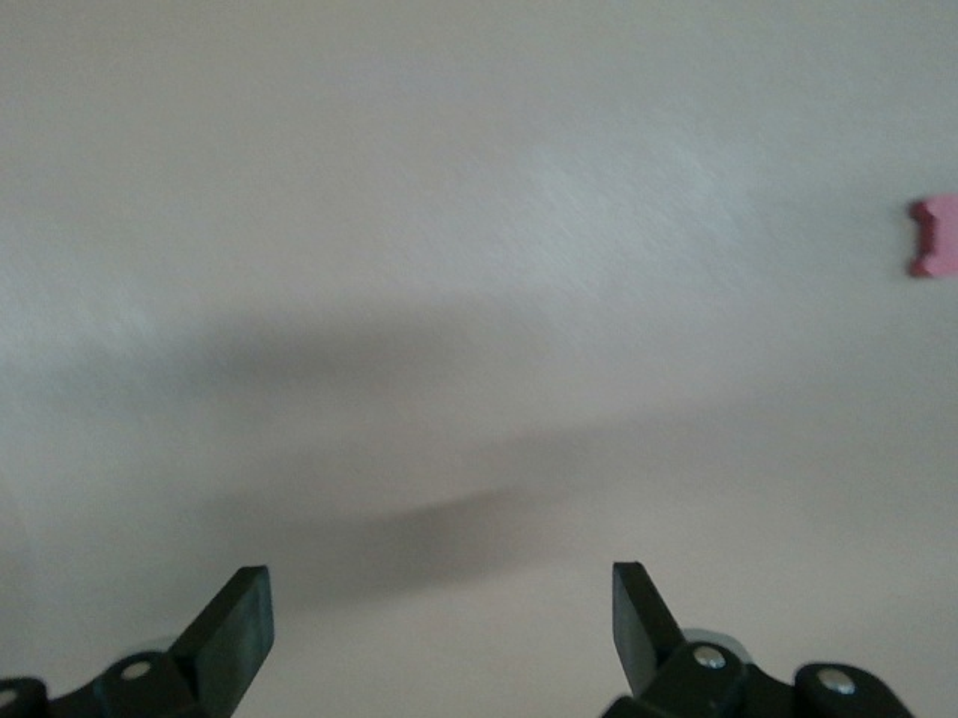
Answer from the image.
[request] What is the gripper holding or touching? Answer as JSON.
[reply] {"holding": null, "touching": null}
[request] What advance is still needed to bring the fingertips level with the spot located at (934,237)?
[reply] Approx. 7.9 centimeters
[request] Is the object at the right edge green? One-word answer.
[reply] Pink
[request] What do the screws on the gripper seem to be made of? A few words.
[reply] Shiny metal
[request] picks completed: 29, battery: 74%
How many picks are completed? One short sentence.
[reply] 29 picks are completed.
